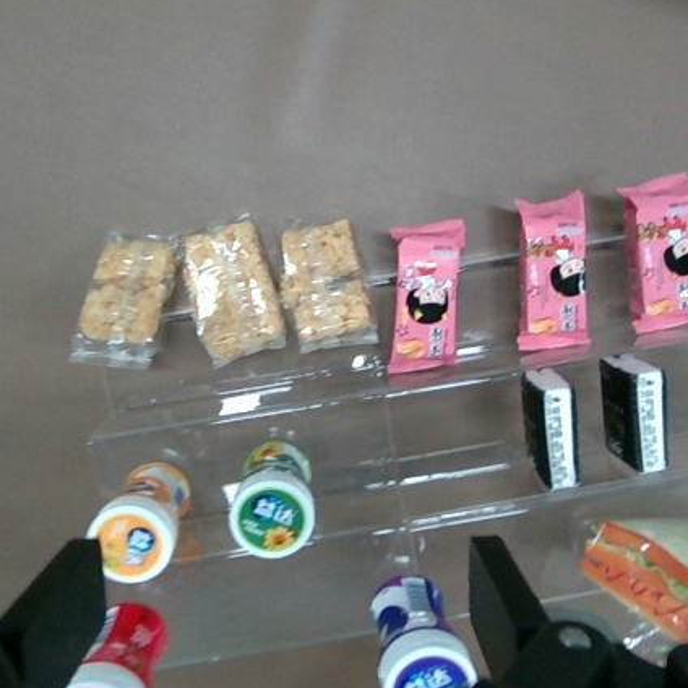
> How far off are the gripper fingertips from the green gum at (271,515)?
About 10.4in straight-line.
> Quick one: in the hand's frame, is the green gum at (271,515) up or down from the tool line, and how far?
Shift 4.0in down.
